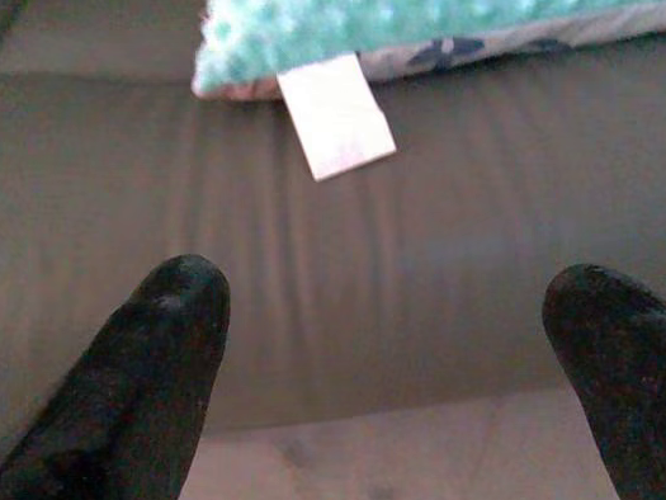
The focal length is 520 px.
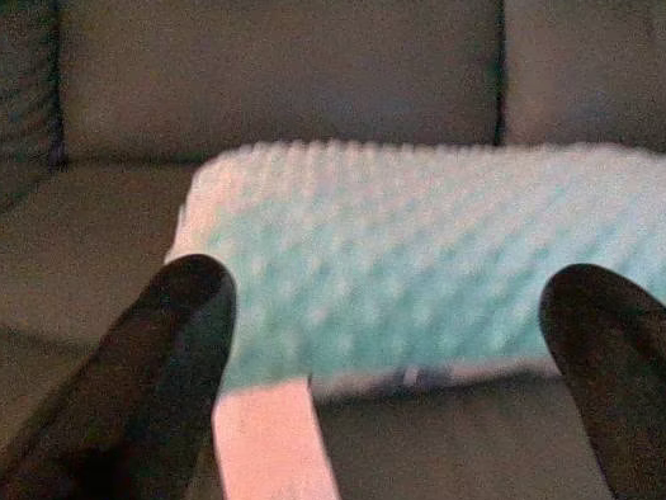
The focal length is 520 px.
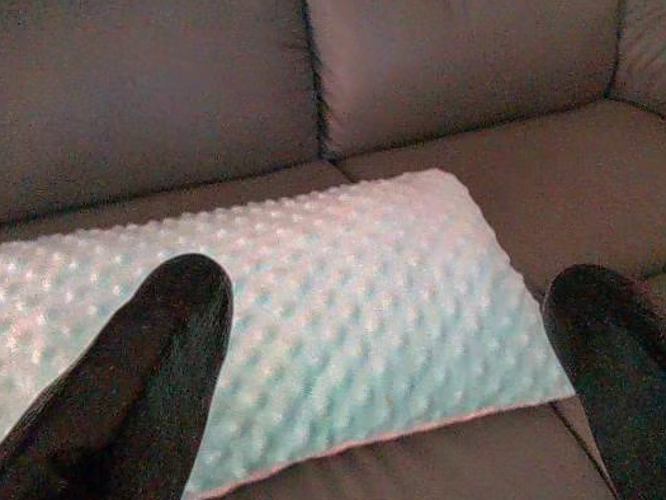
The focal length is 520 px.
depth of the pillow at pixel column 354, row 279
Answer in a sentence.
From the viewpoint of this photo, the pillow at pixel column 354, row 279 is 35.5 cm away.
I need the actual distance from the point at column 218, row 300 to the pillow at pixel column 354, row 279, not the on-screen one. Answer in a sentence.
A string stretched from the point at column 218, row 300 to the pillow at pixel column 354, row 279 would measure 26.4 cm.
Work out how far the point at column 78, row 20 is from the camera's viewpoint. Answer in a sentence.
From the lens, the point at column 78, row 20 is about 51.6 cm away.
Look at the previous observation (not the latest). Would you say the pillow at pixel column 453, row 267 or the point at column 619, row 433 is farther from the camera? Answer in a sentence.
Measured from the camera, the farther of the pillow at pixel column 453, row 267 and the point at column 619, row 433 is the pillow at pixel column 453, row 267.
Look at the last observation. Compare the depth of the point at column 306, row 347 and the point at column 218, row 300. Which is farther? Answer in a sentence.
Between the point at column 306, row 347 and the point at column 218, row 300, the more distant from the lens is the point at column 306, row 347.
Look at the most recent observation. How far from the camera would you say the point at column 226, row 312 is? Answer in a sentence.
From the lens, the point at column 226, row 312 is about 9.8 cm away.
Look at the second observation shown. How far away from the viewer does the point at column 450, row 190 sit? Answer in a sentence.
The picture puts the point at column 450, row 190 at a depth of 32.2 cm.
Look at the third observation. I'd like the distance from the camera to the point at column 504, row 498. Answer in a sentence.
Judging by eye, the point at column 504, row 498 is 34.1 cm from the camera.
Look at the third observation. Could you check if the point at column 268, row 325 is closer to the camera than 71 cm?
Yes
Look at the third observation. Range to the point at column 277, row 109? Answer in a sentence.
The camera is separated from the point at column 277, row 109 by 62.2 cm.
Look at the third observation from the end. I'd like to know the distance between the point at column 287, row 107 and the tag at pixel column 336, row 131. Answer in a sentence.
The point at column 287, row 107 and the tag at pixel column 336, row 131 are 4.0 cm apart.
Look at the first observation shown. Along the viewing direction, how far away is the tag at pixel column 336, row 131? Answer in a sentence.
The camera depth at the tag at pixel column 336, row 131 is 28.1 cm.
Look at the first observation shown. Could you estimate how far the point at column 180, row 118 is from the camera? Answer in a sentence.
The estimated depth of the point at column 180, row 118 from the camera is 31.6 cm.
